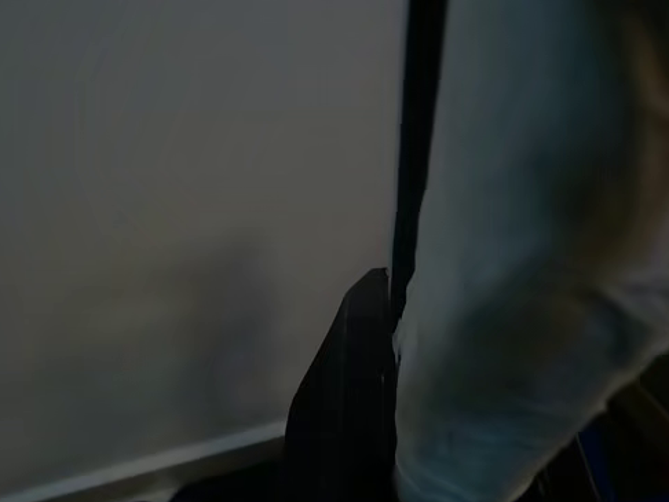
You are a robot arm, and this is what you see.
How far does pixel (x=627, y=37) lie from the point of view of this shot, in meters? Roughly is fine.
I'd estimate 0.04m.
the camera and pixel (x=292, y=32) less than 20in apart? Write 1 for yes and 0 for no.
1
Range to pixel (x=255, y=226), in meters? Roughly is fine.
0.44m or so.
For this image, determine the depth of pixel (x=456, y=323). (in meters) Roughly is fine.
It's about 0.06m away.
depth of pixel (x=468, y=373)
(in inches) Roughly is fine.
Maybe 2in.
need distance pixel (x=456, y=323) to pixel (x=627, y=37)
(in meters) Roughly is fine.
My estimate is 0.03m.
